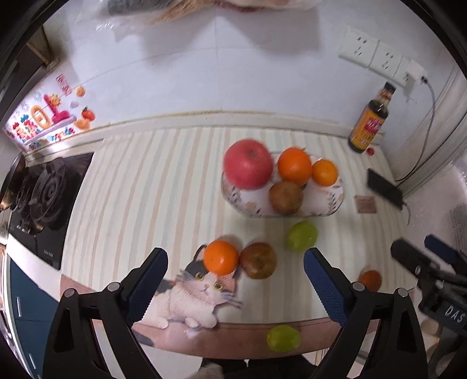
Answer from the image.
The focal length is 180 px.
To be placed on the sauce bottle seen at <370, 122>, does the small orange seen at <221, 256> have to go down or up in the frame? up
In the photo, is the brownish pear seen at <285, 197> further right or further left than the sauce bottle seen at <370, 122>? left
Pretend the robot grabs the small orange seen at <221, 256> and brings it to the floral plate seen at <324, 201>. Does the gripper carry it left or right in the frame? right
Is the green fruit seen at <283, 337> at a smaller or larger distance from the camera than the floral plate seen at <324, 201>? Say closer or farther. closer
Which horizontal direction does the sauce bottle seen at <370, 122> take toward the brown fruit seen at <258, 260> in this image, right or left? left
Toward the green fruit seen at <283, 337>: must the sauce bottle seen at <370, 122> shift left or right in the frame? left
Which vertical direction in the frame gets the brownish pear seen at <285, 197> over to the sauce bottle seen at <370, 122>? up
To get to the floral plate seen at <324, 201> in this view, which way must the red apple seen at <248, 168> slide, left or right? right
